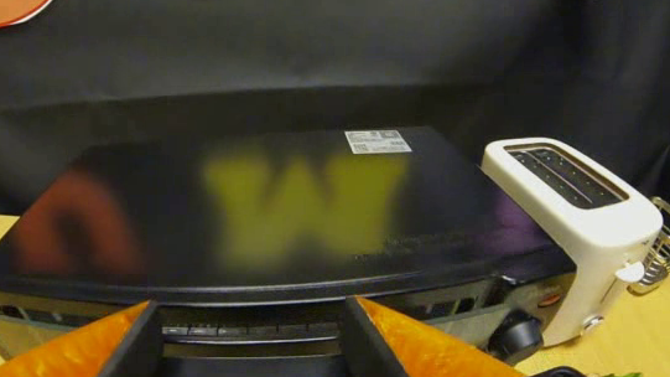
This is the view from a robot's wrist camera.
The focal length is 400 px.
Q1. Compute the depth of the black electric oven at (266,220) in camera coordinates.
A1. 19.8 centimeters

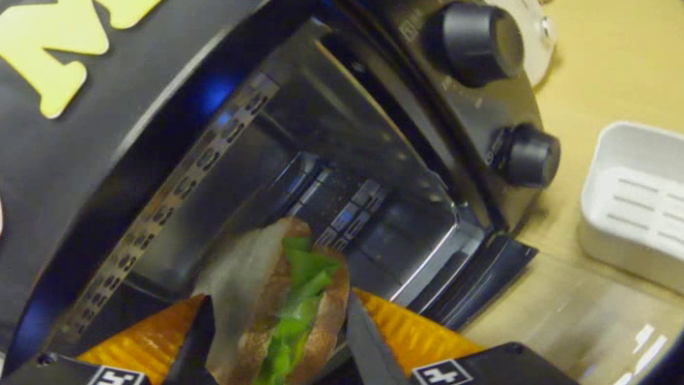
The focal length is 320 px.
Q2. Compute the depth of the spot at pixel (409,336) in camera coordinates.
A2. 9.9 centimeters

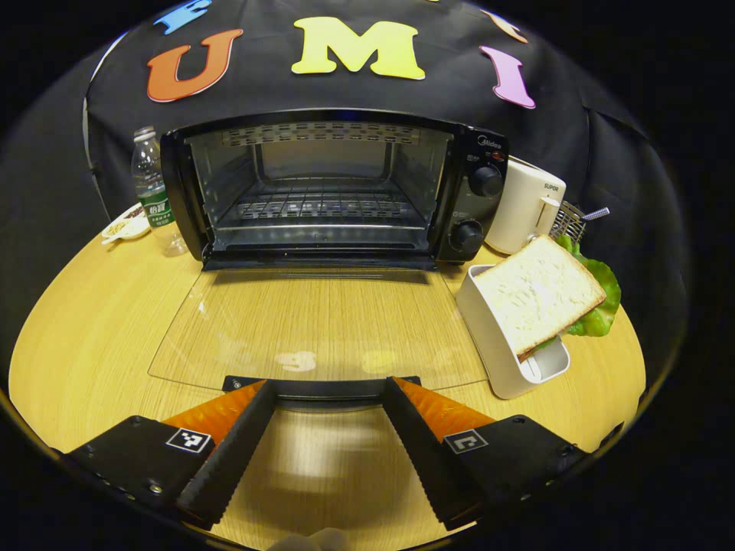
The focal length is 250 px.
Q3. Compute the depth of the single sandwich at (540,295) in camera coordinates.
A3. 19.1 centimeters

